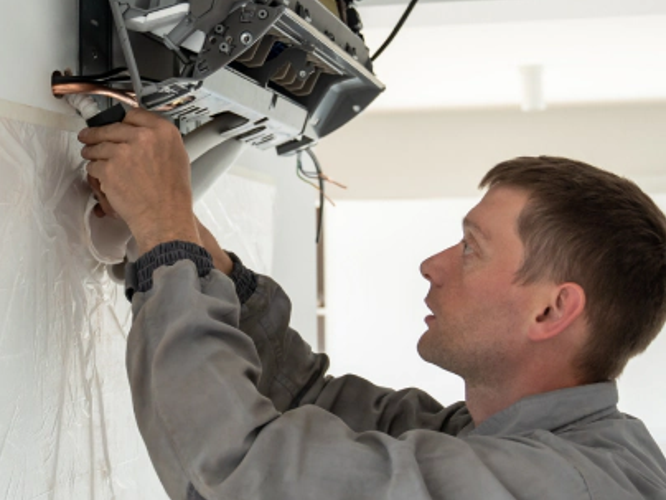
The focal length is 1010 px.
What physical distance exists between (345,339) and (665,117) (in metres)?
1.46

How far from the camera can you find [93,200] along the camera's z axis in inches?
39.7

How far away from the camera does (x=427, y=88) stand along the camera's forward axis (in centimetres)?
346

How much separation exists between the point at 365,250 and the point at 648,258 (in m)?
2.43

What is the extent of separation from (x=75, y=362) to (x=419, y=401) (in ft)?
1.60

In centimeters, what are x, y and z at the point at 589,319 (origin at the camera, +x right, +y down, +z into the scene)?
(27, 7, 107)

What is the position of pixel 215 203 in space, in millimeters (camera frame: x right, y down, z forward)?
(-155, -61, 1322)

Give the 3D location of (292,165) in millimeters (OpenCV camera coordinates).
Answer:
(-73, -150, 1797)

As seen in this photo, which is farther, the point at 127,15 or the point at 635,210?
the point at 635,210

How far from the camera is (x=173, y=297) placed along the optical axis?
84cm

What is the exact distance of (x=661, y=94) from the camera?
3589 millimetres

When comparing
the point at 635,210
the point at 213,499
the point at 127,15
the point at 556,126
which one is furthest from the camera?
the point at 556,126

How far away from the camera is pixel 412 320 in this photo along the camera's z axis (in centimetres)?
345

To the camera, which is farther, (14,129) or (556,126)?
(556,126)

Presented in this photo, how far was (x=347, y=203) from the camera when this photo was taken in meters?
3.50

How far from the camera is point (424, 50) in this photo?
112 inches

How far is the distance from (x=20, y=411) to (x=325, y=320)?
270 centimetres

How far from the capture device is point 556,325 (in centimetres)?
105

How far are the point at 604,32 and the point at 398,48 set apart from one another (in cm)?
55

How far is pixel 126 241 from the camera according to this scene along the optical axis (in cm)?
102

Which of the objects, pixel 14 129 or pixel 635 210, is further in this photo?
pixel 635 210

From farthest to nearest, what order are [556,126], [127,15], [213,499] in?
[556,126], [127,15], [213,499]

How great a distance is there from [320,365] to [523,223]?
13.2 inches
